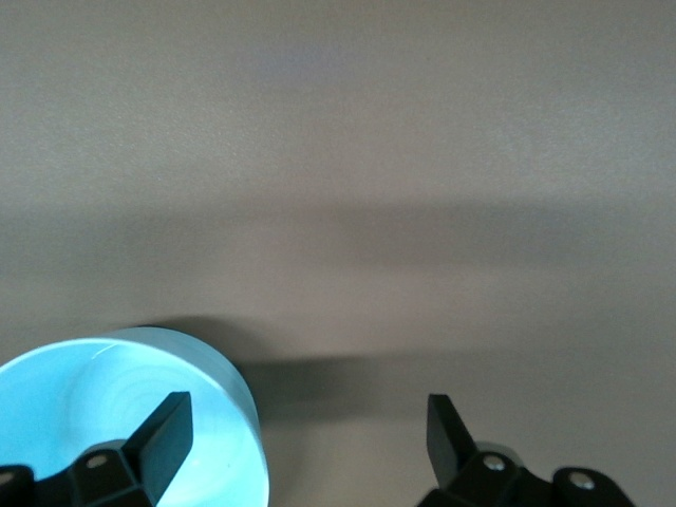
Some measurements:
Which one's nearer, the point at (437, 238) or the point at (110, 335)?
point at (110, 335)
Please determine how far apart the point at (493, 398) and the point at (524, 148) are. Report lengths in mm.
120
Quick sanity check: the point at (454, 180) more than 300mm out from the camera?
no
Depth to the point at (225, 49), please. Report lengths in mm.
171
